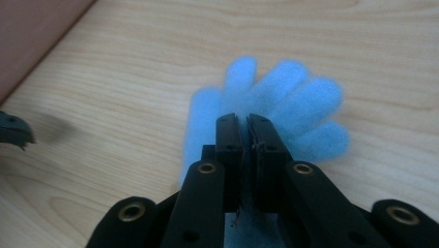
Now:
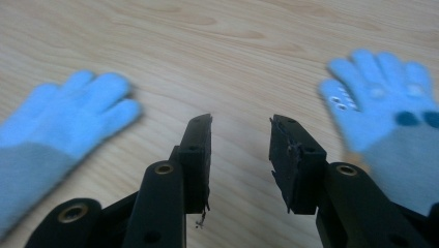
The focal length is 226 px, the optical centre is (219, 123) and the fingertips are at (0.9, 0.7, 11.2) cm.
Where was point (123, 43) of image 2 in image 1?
[261, 47]
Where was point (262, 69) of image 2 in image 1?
out of view
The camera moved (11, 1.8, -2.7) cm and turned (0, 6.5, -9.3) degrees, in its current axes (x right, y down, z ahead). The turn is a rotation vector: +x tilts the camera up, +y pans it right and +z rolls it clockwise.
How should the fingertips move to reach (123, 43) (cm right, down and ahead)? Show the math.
In image 1: (261, 47)
Lens distortion: small
Corrected for the turn = (261, 47) rotated by (0, -6.5, 9.3) degrees = (246, 54)
Parallax in x = 246 - 123 = 123 px
Pixels from centre = 246 - 219 = 27 px
Depth = (focal length * move right - pixels from centre * move ahead) / parallax = (226 * 11 - 27 * (-2.7)) / 123 = (2486 - (-72.9)) / 123 = 2558.9 / 123 = 20.8 cm
Right of the camera = (x - centre x) * depth / focal length = (123 - 219) * 20.8 / 226 = -8.8 cm
Down from the camera = (y - centre y) * depth / focal length = (43 - 123) * 20.8 / 226 = -7.4 cm
Offset = (right, down, depth) - fingertips = (-8.8, -7.4, 20.8) - (0.9, 0.7, 11.2) = (-9.7, -8.1, 9.6) cm
Between the fingers? no
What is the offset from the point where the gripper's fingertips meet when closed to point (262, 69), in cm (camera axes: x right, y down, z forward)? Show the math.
In image 1: out of view, so can't triangulate
Depth ≈ 18.9 cm
Right of the camera = (x - centre x) * depth / focal length = (262 - 219) * 18.9 / 226 = 3.6 cm
Down from the camera = (y - centre y) * depth / focal length = (69 - 123) * 18.9 / 226 = -4.5 cm
Offset = (right, down, depth) - fingertips = (3.6, -4.5, 18.9) - (0.9, 0.7, 11.2) = (2.7, -5.2, 7.7) cm
Between the fingers? no
